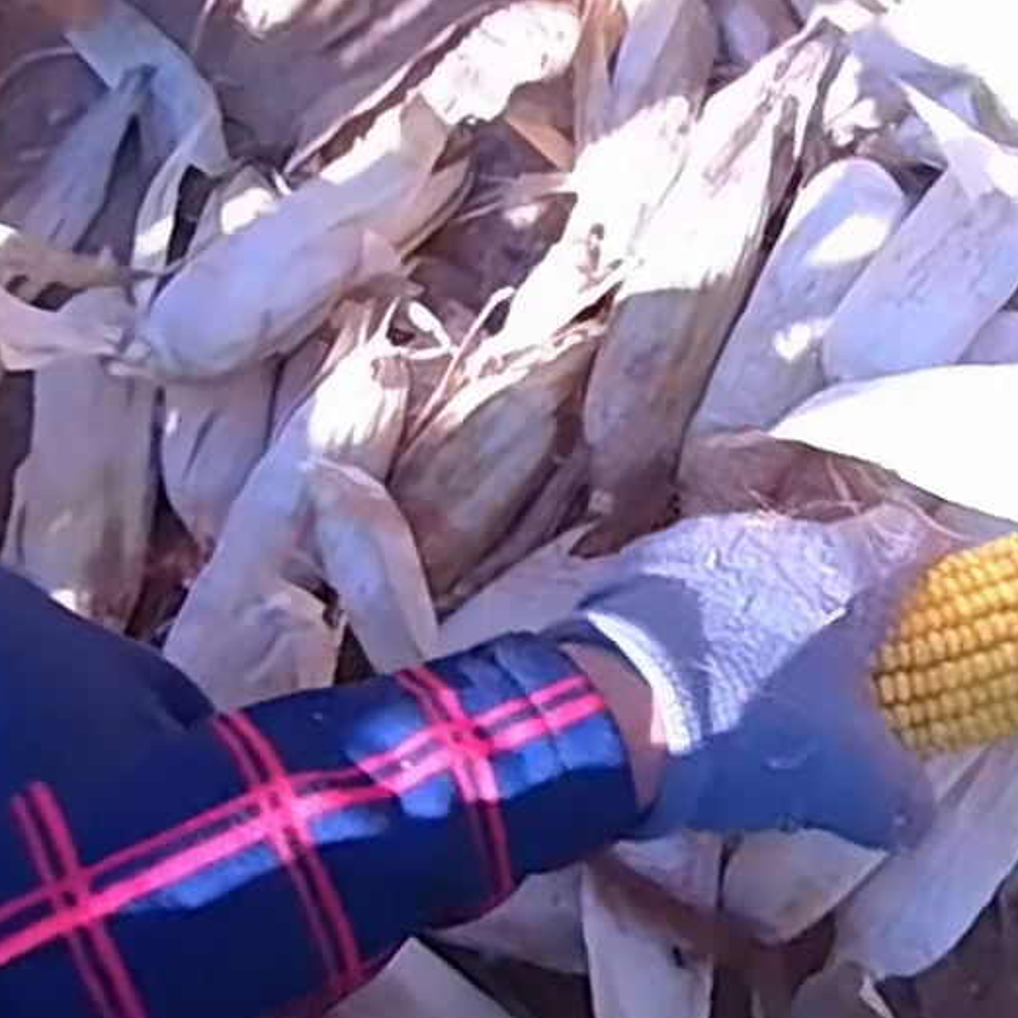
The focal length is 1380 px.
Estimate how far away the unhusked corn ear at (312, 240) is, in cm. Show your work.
Endpoints: (131, 362), (450, 132)
Physical size ≈ 20.1 cm
Size in pixels = √((450 − 131)² + (362 − 132)²) = 393 px
Depth = focal length × physical size ÷ size in pixels = 1380 × 20.1 ÷ 393 = 70.6 cm
